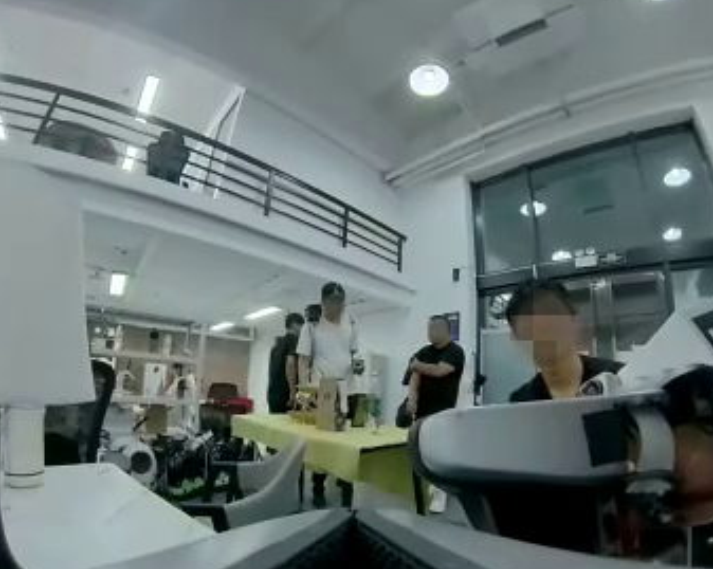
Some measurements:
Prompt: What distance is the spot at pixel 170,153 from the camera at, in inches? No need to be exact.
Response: 126 in

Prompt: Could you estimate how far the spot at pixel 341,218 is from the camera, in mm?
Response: 4641 mm

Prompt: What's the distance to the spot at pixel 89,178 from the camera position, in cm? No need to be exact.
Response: 239 cm

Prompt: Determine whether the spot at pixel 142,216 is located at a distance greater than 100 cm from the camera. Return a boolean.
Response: true

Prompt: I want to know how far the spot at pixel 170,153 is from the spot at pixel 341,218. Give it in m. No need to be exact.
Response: 2.36 m

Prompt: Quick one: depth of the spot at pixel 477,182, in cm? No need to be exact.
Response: 513 cm

